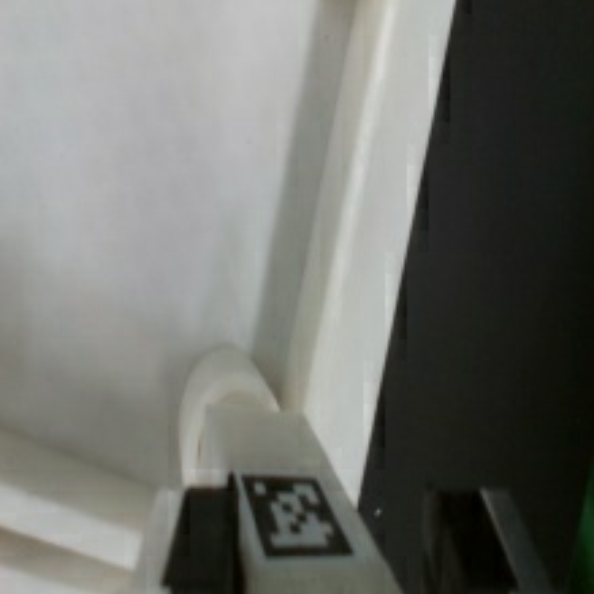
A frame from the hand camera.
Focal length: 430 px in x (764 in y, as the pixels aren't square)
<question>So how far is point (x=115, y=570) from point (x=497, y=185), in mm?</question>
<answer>177 millimeters.</answer>
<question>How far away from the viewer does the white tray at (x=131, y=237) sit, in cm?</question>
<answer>14.4 centimeters.</answer>
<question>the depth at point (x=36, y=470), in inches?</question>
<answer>5.0 inches.</answer>
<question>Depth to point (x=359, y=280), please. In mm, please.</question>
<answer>147 millimeters.</answer>
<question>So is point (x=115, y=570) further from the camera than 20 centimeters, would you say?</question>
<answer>No.</answer>
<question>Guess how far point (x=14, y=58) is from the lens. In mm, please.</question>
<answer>130 millimeters.</answer>
